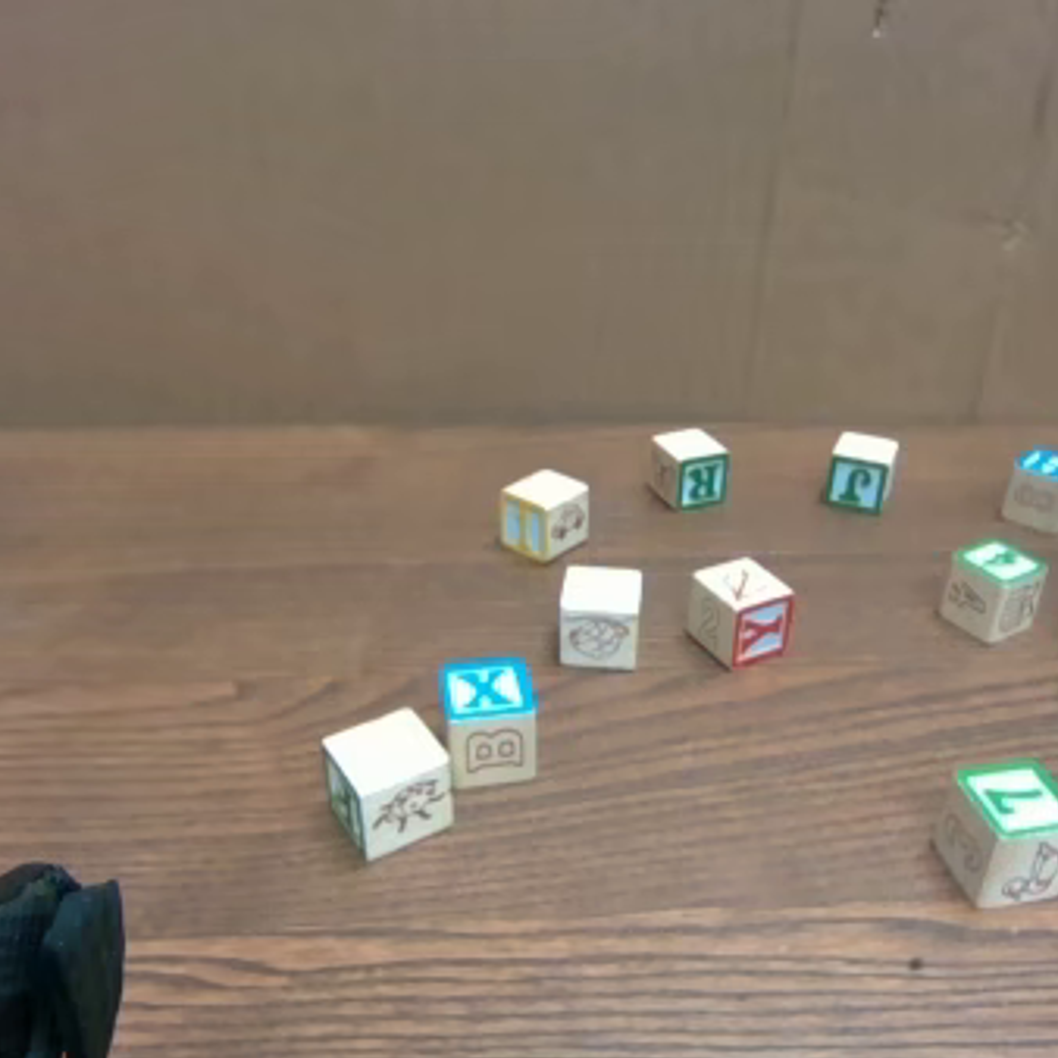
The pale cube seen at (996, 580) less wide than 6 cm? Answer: yes
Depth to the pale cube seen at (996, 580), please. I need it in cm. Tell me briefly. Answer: The distance between the lens and the pale cube seen at (996, 580) is 42 cm.
